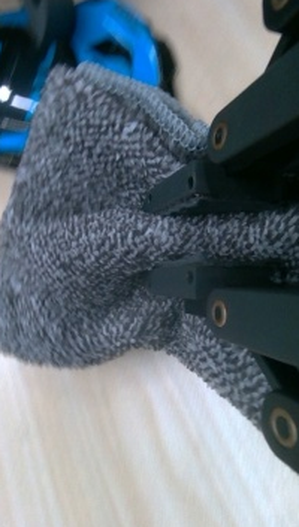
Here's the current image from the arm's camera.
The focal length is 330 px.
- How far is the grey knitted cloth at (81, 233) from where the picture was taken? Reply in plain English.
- 8.9 centimetres, roughly.
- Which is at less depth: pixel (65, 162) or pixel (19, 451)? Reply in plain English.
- The nearer one is pixel (65, 162).
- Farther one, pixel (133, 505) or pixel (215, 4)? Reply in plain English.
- Pixel (215, 4), by depth.
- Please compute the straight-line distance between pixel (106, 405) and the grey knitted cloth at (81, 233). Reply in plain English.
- Roughly 7.1 centimetres in a straight line.
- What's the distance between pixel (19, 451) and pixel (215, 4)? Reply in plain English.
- My estimate is 20.0 centimetres.
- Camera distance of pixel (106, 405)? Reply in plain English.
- 12.2 centimetres.
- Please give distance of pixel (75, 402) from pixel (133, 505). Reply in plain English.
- I get 4.2 centimetres.
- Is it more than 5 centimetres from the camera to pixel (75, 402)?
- Yes
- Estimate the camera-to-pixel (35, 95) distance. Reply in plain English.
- Roughly 12.9 centimetres.
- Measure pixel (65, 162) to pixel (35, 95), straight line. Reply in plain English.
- I'd say 5.3 centimetres.
